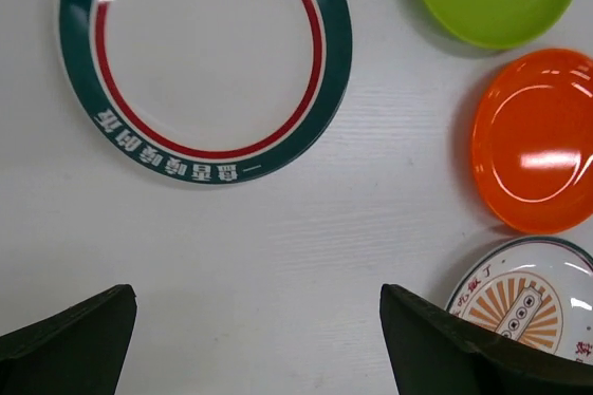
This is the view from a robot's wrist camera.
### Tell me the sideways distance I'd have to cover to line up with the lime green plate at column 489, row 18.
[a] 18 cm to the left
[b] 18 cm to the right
[b]

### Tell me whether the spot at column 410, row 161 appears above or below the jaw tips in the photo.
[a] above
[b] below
[a]

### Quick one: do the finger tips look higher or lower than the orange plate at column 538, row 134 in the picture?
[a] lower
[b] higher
[a]

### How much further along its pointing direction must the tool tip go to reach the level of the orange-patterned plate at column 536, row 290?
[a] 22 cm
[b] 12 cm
[b]

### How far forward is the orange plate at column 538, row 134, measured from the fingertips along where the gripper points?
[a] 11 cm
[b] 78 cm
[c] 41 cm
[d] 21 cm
[d]

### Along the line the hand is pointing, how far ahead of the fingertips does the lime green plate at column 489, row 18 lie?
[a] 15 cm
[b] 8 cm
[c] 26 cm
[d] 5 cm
[c]

